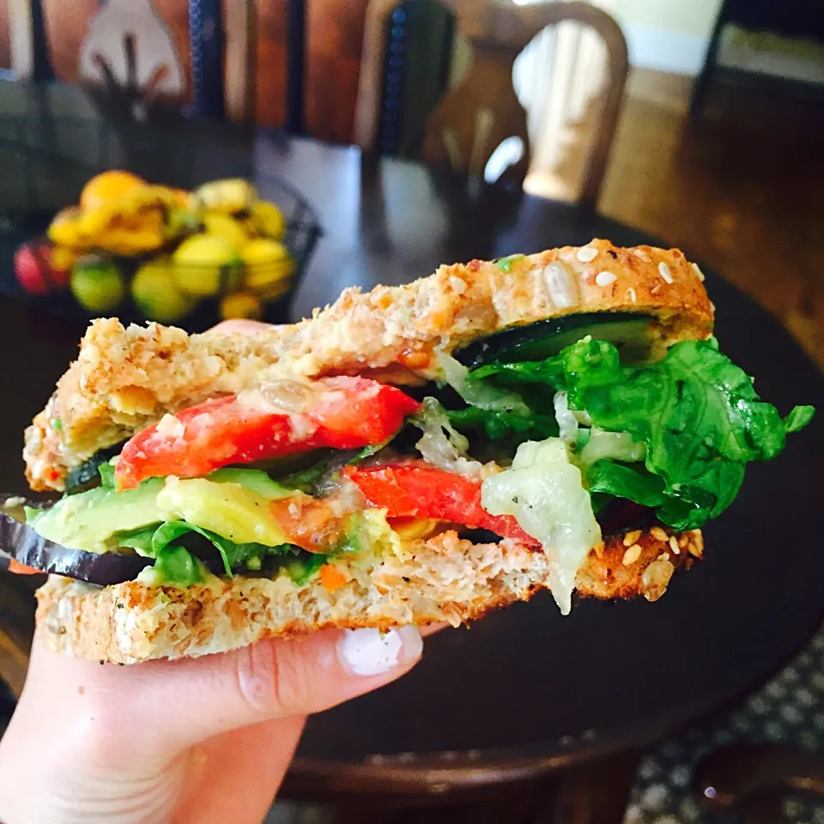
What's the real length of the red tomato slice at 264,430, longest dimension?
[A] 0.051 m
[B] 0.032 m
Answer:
A
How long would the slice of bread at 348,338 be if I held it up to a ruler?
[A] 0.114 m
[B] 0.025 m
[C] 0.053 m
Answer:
A
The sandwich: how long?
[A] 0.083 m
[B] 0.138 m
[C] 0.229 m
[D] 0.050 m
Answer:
B
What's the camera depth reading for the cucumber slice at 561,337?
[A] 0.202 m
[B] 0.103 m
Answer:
A
